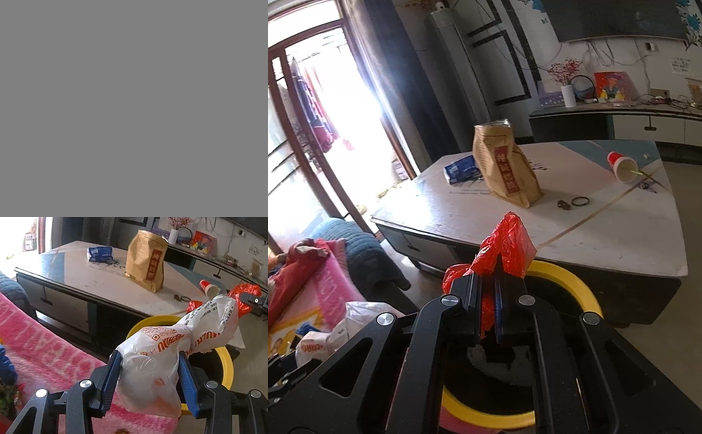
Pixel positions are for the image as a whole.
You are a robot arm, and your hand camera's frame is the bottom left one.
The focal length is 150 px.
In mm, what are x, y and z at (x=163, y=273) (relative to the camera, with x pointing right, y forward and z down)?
(130, 666, -237)

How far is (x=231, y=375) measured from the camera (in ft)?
0.971

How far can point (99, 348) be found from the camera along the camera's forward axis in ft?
2.731

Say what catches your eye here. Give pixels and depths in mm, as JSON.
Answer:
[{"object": "blue packet", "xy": [100, 253], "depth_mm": 855}, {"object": "tipped red cup", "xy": [209, 287], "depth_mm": 723}, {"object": "low table", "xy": [105, 285], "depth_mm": 665}, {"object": "knotted white plastic bag", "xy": [170, 352], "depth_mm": 112}, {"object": "brown paper bag", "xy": [147, 263], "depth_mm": 605}, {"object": "pink blanket", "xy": [50, 352], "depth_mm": 221}]

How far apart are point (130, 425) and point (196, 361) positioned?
1.016ft

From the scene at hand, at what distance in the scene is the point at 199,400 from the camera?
70mm

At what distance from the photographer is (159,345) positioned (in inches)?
4.41

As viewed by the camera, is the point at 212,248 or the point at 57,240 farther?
the point at 212,248

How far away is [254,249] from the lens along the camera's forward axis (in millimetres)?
1425

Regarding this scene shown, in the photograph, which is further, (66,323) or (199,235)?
(199,235)

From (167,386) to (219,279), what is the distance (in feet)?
6.234

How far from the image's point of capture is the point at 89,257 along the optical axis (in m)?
0.836

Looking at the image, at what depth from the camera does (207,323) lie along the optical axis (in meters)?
0.143

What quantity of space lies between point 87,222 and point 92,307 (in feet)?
5.530

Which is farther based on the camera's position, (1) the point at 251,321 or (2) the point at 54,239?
(1) the point at 251,321

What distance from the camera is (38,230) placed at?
52.30 inches

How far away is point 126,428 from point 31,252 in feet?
9.656

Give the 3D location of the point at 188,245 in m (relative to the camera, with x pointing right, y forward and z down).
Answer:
(0.709, 1.755, -1.067)
